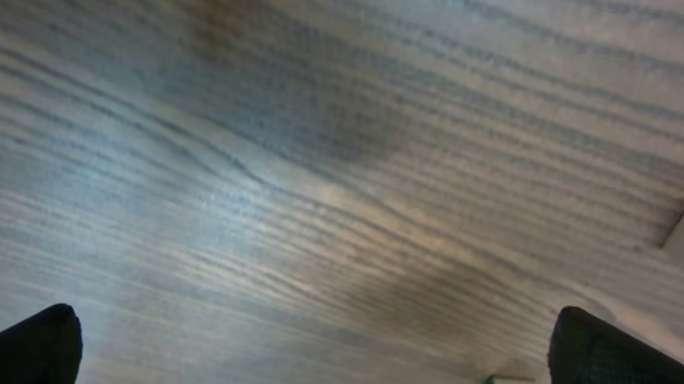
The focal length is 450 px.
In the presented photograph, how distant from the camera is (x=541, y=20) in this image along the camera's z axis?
13.5cm

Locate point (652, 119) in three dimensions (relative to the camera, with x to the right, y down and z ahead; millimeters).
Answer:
(108, -25, 164)

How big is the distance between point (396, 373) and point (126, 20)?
0.209 metres

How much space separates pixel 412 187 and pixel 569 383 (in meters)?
0.086

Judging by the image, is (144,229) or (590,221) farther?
(590,221)

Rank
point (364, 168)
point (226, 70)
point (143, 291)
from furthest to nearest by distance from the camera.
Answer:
point (143, 291) > point (364, 168) > point (226, 70)

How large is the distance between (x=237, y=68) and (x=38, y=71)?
0.186 feet

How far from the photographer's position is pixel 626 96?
0.156 metres

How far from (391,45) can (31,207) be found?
13.1cm

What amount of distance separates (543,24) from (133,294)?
0.578 feet

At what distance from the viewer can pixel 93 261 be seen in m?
0.165

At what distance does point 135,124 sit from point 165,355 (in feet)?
0.402

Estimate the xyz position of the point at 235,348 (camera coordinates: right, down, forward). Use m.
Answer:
(-0.050, 0.073, 0.210)

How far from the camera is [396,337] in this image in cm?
22.2

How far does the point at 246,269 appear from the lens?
0.179m

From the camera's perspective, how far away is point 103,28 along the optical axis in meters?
0.116

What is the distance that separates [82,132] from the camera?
13.3 centimetres

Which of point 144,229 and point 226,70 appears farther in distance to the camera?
point 144,229

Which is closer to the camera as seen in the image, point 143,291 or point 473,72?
point 473,72

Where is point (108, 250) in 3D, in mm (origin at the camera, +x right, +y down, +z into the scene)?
(-87, 22, 163)

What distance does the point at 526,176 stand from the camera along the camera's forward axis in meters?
0.172

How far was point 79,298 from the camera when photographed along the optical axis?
0.176 metres

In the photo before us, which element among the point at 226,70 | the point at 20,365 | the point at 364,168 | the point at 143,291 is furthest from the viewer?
the point at 143,291
